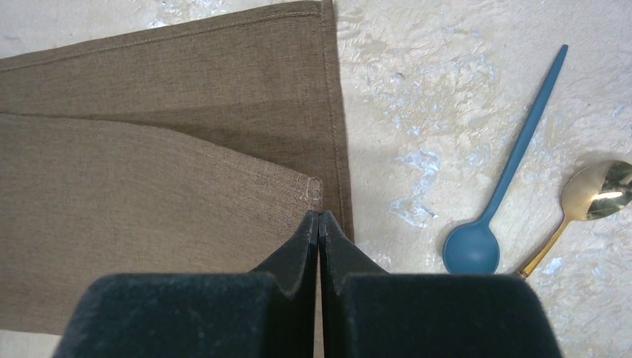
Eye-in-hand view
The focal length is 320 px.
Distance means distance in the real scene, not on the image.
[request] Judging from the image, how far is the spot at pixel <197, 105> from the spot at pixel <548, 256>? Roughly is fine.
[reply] 0.30 m
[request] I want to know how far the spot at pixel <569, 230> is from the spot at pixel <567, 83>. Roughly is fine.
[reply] 0.10 m
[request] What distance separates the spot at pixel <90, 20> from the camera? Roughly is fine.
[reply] 0.27 m
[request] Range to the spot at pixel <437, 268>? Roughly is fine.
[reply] 0.25 m
